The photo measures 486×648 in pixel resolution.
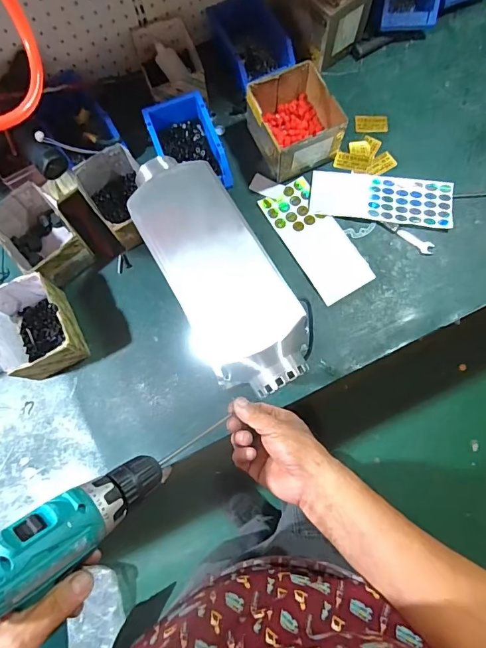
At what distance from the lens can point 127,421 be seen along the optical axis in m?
0.70

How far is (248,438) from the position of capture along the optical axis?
0.47 m

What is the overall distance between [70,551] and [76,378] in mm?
440

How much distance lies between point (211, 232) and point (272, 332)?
162 millimetres

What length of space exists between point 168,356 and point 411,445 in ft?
3.35

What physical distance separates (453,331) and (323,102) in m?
0.95

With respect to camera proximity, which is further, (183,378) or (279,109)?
(279,109)

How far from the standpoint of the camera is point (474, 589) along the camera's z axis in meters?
0.33

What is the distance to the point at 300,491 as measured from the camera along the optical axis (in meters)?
0.43

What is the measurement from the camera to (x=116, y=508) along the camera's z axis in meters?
0.35

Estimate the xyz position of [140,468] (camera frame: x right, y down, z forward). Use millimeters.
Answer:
(-97, 136, 384)

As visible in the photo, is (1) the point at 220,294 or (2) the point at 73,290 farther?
(2) the point at 73,290

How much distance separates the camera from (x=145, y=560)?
1.31m

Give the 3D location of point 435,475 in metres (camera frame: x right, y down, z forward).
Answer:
(0.641, 0.506, 1.355)

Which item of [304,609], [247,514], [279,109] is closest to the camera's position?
[304,609]

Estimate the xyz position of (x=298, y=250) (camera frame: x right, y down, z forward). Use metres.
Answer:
(0.104, -0.137, 0.758)

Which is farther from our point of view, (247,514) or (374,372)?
(374,372)

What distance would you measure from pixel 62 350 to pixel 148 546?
96.6cm

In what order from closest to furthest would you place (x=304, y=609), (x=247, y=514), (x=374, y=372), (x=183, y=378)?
(x=304, y=609)
(x=183, y=378)
(x=247, y=514)
(x=374, y=372)

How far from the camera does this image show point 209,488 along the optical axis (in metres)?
1.33

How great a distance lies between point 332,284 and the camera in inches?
29.18

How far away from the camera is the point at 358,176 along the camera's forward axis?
78.9cm

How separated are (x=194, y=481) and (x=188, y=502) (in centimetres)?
6.8
